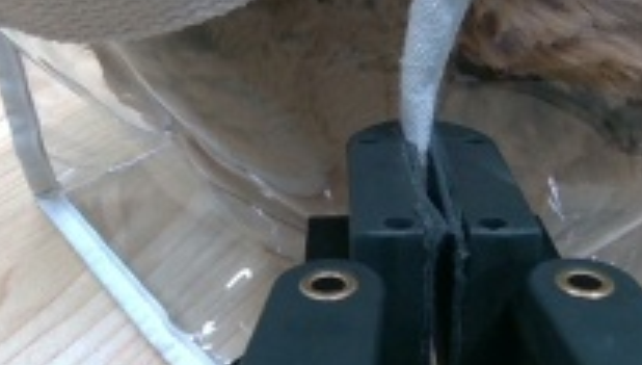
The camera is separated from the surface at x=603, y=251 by 239mm.
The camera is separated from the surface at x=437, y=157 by 106mm.
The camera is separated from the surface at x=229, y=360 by 222mm.
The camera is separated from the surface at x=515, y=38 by 137mm.
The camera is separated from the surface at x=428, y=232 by 87mm.
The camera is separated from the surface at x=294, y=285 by 79mm.
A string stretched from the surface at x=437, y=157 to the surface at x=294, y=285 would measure 38mm.
